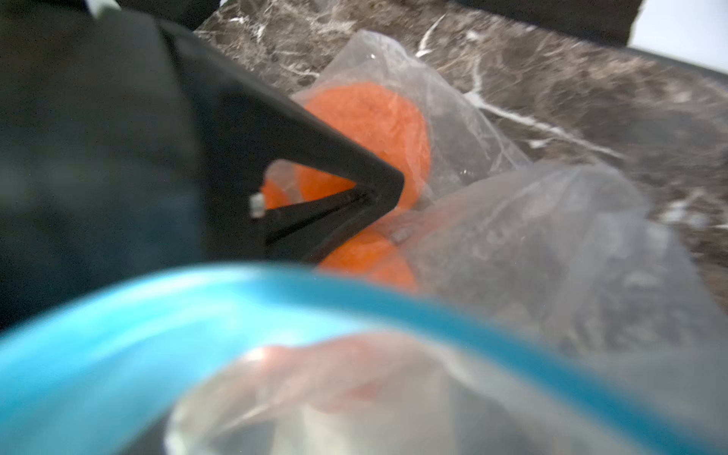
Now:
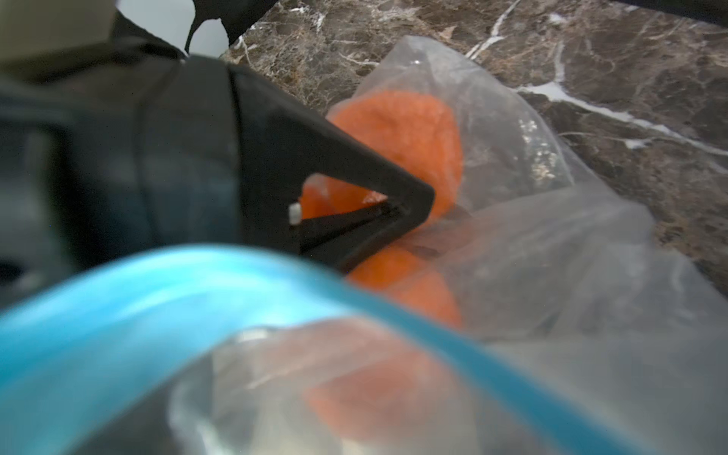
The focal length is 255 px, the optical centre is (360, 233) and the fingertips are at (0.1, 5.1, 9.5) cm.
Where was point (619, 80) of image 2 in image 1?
[524, 90]
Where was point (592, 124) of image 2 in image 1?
[505, 128]
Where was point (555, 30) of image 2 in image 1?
[472, 46]
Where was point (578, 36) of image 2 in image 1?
[490, 51]
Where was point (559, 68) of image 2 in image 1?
[476, 79]
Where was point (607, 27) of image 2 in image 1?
[512, 44]
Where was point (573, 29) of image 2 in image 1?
[486, 45]
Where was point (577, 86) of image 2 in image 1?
[491, 95]
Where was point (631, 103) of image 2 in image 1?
[533, 109]
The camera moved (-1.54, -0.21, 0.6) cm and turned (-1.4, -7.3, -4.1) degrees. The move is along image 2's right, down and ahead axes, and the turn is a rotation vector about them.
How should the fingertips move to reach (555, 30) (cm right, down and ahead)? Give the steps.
Same point in image 1: (472, 46)
Lens distortion: small, but non-square pixels can throw off triangulation
Depth by eye ≈ 19.1 cm
Right of the camera ≈ 14.6 cm
Down from the camera ≈ -14.2 cm
Offset = (right, down, depth) - fingertips = (14.6, -14.2, 19.1) - (0.1, 5.1, 9.5) = (14.5, -19.3, 9.6) cm
Is that point where the fingertips would close? no
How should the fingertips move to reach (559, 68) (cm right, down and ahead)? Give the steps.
Same point in image 1: (476, 79)
Lens distortion: small
Corrected for the turn = (476, 79) rotated by (1.4, 7.3, 4.1) degrees = (532, 69)
Shift in x = 532 - 559 = -27 px
Pixels from centre = 532 - 360 = 172 px
Depth = (focal length · move right - pixels from centre · move ahead) / shift = (255 · (-1.54) - 172 · 0.6) / (-27) = (-392.7 - 103.2) / (-27) = -495.9 / (-27) = 18.4 cm
Right of the camera ≈ 14.4 cm
Down from the camera ≈ -11.1 cm
Offset = (right, down, depth) - fingertips = (14.4, -11.1, 18.4) - (0.1, 5.1, 9.5) = (14.3, -16.2, 8.9) cm
Is that point where the fingertips would close? no
